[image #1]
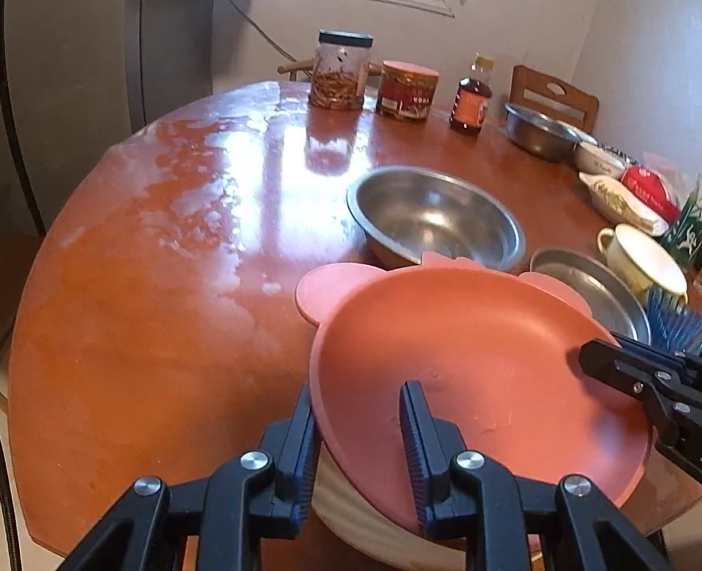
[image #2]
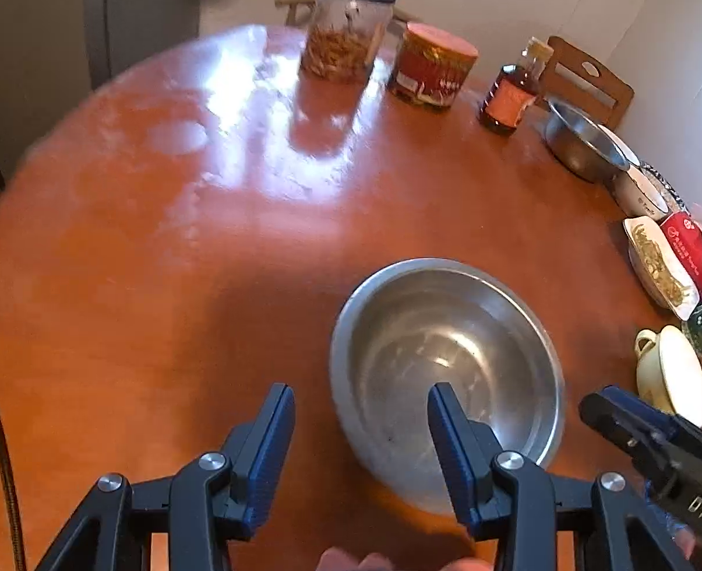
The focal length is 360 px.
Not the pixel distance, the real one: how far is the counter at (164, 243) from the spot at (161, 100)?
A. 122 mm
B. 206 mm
B
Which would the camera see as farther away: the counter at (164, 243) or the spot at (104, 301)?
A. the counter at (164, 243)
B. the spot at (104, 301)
A
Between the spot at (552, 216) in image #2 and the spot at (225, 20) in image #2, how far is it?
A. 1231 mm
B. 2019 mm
A
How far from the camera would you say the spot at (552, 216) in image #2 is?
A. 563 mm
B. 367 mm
B
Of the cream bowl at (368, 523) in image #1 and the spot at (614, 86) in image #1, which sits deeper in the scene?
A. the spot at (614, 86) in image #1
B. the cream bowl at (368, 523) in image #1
A
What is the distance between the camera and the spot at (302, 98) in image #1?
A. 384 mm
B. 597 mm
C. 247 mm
B
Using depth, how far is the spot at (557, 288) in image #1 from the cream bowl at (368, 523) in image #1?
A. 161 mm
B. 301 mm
A
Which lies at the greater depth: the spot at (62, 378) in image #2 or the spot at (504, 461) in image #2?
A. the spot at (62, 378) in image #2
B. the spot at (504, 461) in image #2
A
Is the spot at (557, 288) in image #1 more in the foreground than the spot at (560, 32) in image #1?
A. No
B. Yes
B
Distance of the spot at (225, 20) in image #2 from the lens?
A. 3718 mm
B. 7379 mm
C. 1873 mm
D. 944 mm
D
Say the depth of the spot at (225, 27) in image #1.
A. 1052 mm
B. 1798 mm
A
